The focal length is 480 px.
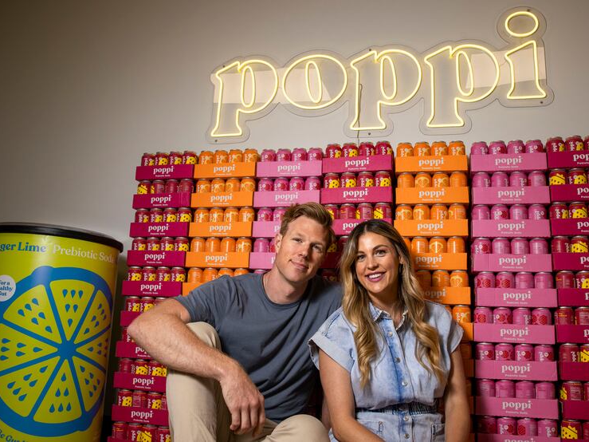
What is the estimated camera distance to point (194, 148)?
325cm

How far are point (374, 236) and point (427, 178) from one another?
27.1 inches

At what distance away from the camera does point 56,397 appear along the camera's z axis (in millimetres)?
2417

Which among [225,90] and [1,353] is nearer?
[1,353]

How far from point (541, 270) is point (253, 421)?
1.49 m

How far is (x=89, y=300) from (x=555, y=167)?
248 centimetres

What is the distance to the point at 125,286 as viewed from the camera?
8.83 ft

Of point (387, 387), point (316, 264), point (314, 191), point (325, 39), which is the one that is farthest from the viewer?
point (325, 39)

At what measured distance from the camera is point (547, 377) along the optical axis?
6.99 ft

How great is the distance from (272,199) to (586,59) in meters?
1.98

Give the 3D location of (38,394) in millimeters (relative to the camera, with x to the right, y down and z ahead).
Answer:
(-1277, 865, 2383)

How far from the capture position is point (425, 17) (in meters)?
3.04

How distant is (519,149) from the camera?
2381 mm

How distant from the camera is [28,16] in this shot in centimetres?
376

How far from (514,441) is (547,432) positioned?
0.14 m

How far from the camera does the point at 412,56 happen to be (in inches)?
117

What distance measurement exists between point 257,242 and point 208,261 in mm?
293

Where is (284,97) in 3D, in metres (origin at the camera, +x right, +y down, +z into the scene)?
(-0.07, -0.81, 3.14)

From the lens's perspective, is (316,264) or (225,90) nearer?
(316,264)

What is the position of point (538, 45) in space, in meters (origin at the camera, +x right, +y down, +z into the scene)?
(1.43, -1.03, 2.83)

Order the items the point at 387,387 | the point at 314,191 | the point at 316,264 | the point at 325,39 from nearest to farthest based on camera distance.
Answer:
the point at 387,387 → the point at 316,264 → the point at 314,191 → the point at 325,39

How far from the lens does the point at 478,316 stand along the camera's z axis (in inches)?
88.3

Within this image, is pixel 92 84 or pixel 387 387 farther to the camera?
pixel 92 84
